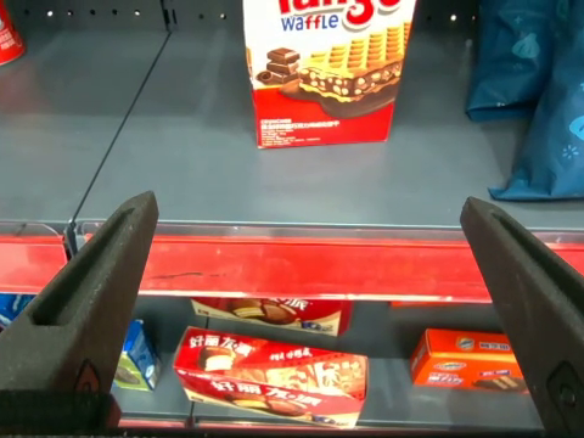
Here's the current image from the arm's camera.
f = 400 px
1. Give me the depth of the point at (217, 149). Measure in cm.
29.8 centimetres.
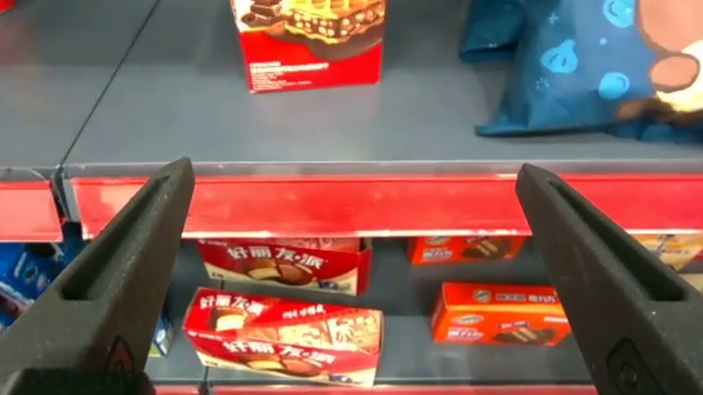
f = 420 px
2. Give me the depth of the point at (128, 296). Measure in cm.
7.8 centimetres.
